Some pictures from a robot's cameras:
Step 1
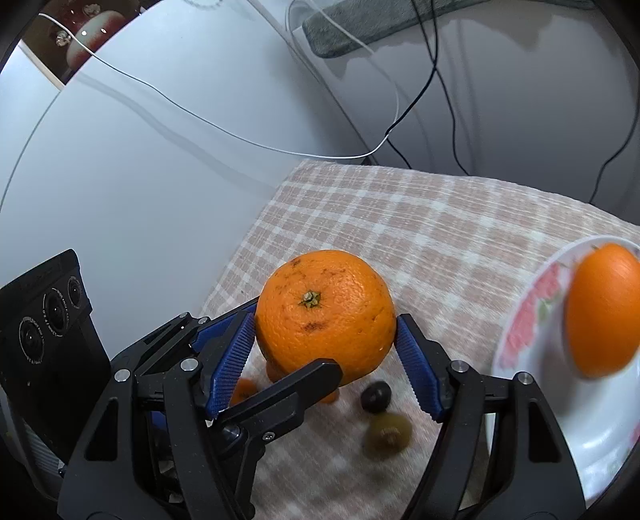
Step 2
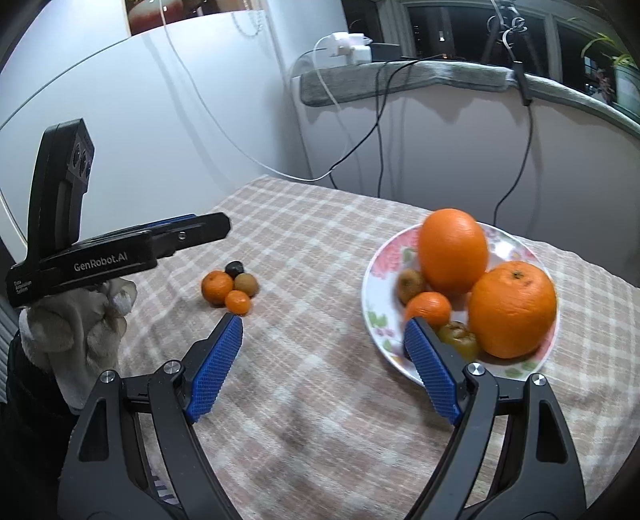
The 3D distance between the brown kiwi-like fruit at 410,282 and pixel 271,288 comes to 5.8 inches.
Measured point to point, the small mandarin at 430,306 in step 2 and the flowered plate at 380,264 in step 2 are 2.6 inches apart.
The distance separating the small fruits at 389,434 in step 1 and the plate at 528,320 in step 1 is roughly 4.4 inches.
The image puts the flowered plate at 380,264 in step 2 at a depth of 8.6 inches.
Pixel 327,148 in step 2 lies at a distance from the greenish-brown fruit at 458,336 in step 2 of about 20.3 inches.
